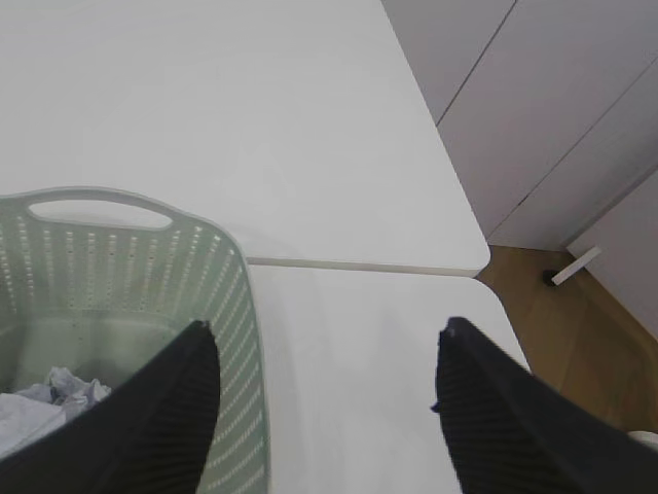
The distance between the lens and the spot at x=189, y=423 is 9.7 cm.
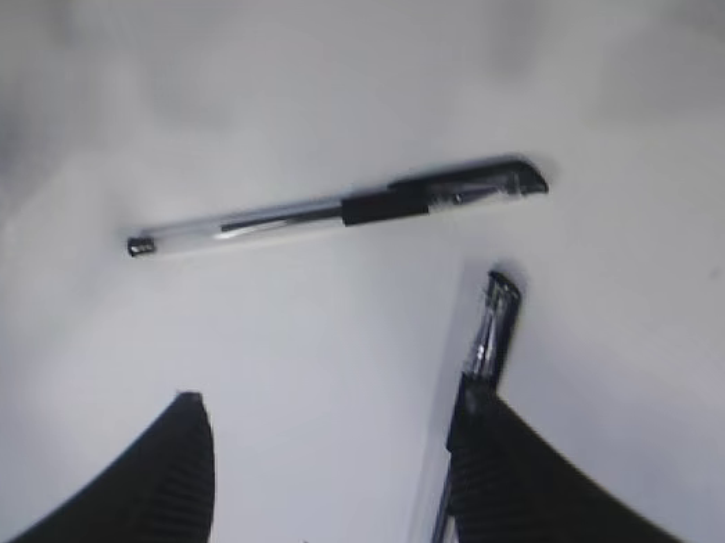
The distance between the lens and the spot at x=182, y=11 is 24.1 cm.
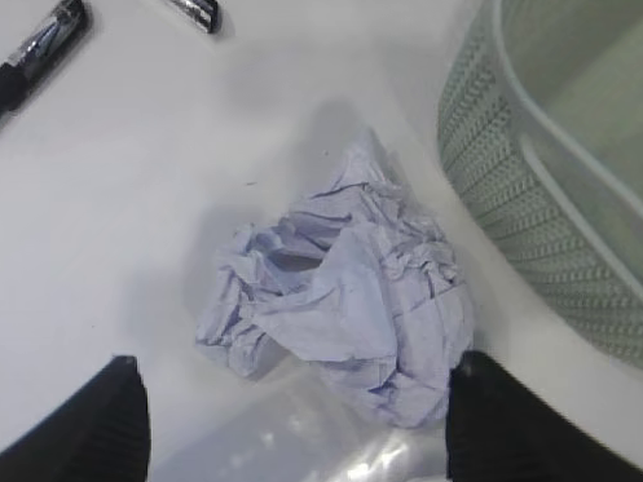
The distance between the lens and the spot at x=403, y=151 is 25.6 cm.
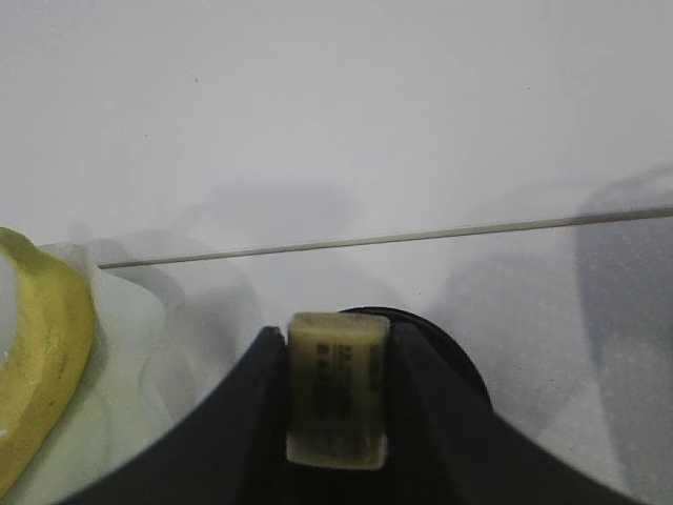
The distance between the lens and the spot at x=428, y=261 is 31.1 cm.
